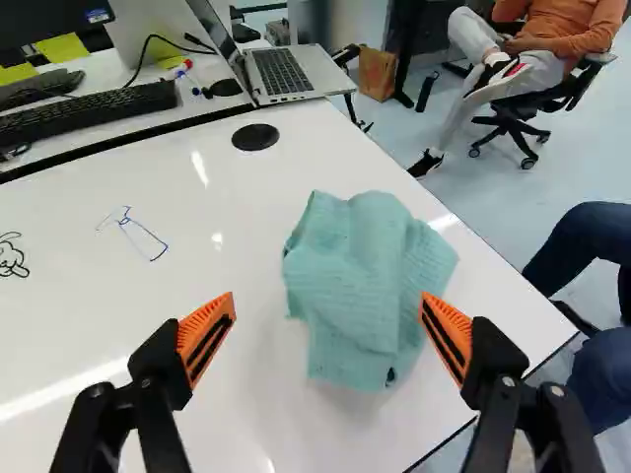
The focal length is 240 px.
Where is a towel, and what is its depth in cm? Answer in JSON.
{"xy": [355, 281], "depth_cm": 22.2}
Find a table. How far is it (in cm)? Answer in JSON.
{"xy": [498, 306], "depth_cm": 25.8}
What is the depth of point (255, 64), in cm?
59.7
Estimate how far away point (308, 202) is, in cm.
32.4
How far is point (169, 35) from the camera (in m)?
0.608
